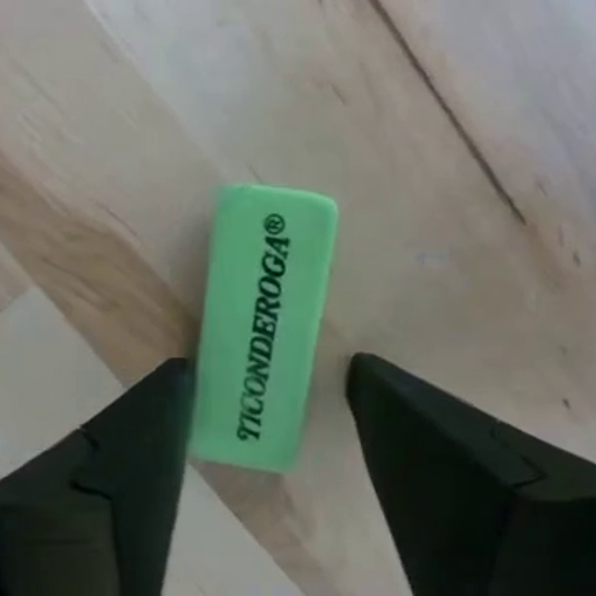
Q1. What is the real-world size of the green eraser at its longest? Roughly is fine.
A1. That's around 5 centimeters.

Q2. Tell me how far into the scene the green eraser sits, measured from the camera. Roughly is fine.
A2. Around 9 centimeters.

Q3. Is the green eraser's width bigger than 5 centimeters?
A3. No.

